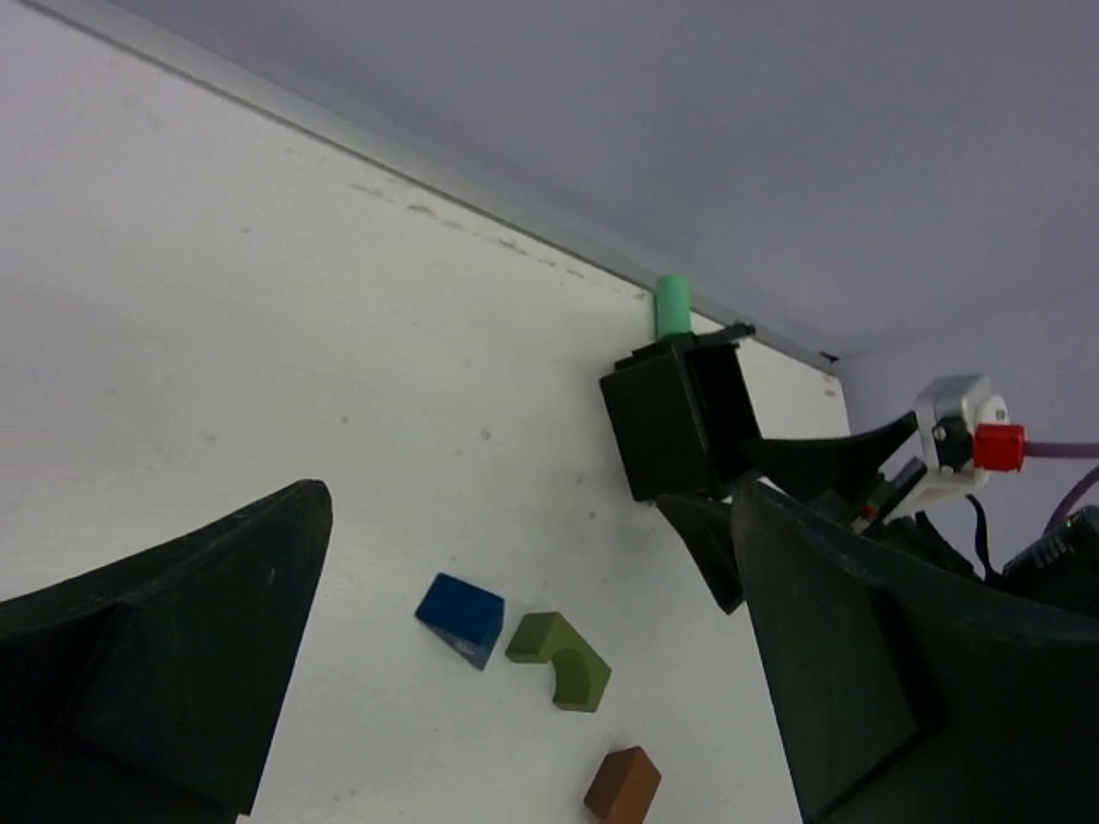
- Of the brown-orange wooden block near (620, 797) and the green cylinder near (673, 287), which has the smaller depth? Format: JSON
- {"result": "brown-orange wooden block"}
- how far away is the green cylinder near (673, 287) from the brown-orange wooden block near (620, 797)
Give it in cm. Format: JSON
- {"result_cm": 40}
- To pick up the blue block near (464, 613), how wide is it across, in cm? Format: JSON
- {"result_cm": 5}
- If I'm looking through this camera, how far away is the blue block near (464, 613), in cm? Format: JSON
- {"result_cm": 37}
